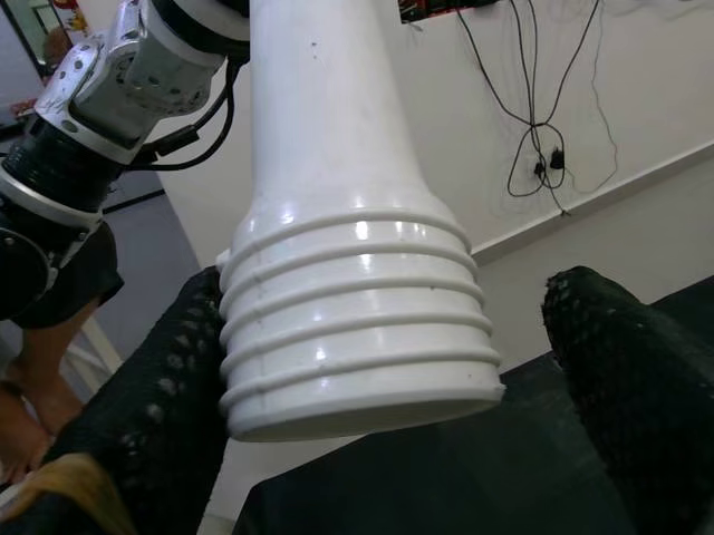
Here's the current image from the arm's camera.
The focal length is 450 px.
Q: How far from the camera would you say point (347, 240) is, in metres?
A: 0.064 m from the camera.
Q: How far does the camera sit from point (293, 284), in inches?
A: Roughly 2.5 in from the viewpoint.
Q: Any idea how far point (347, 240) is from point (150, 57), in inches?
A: 7.8 in
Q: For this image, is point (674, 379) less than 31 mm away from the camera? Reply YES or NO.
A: NO
